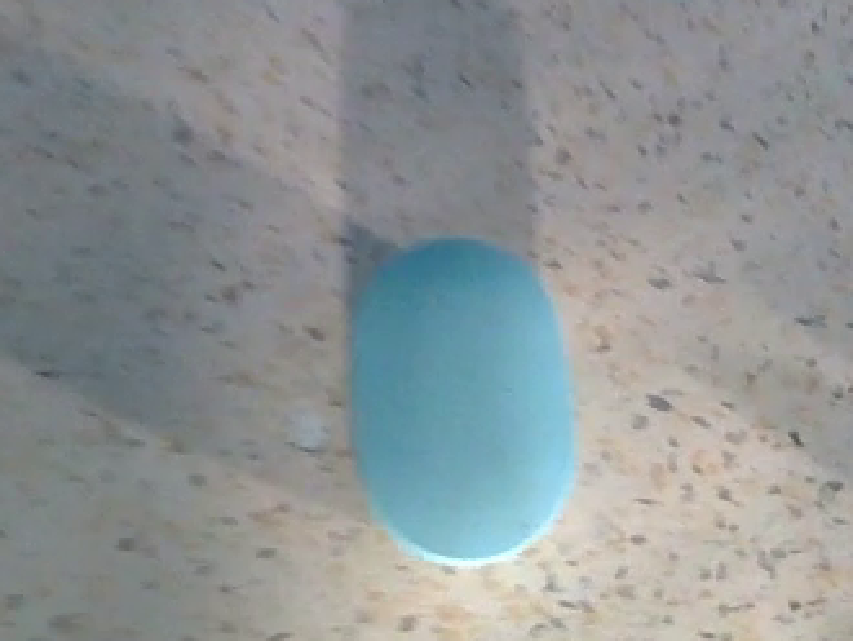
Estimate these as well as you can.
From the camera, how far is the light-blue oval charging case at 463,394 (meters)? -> Roughly 0.180 meters from the viewpoint.
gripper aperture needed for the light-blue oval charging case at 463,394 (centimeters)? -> Roughly 4.0 centimeters.
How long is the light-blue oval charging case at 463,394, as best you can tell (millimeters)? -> That's around 58 millimeters.
